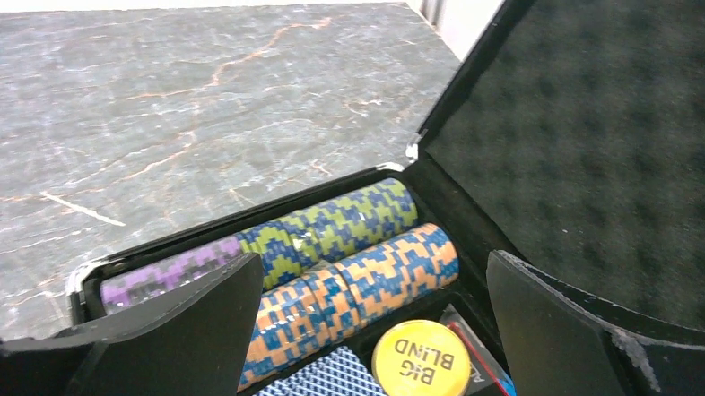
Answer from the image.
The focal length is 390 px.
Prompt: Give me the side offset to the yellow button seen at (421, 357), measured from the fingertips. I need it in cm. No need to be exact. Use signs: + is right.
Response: 2

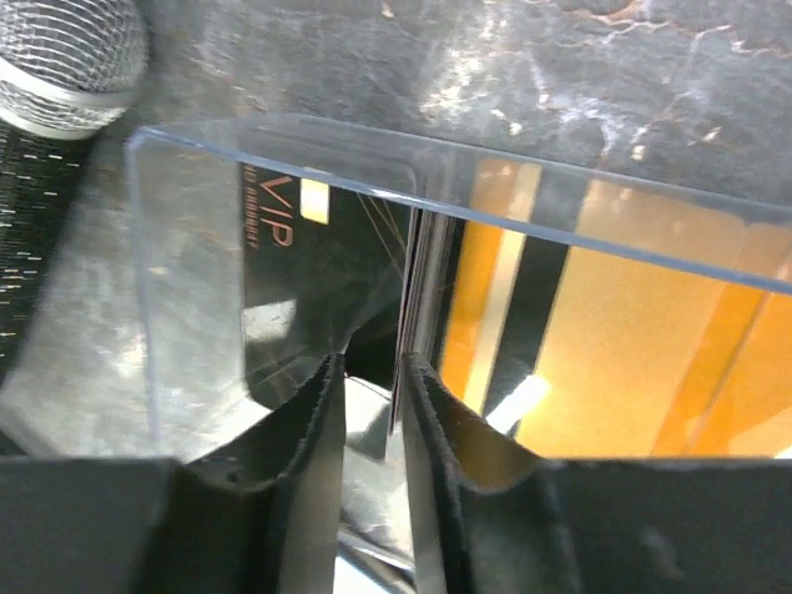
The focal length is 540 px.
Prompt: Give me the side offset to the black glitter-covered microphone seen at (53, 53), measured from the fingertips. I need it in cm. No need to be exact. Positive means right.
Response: -9

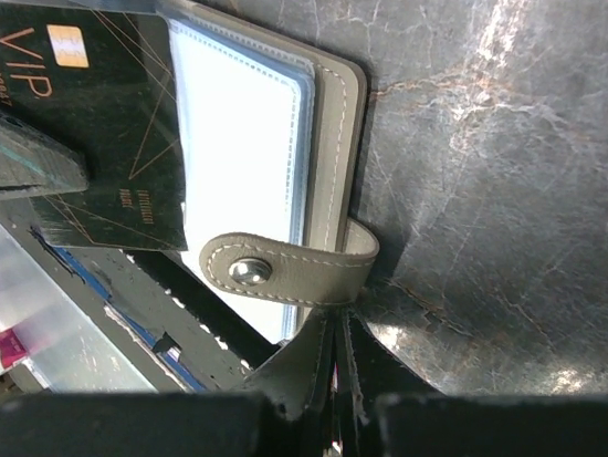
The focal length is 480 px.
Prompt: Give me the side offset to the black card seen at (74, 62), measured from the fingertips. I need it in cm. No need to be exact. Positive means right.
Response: -8

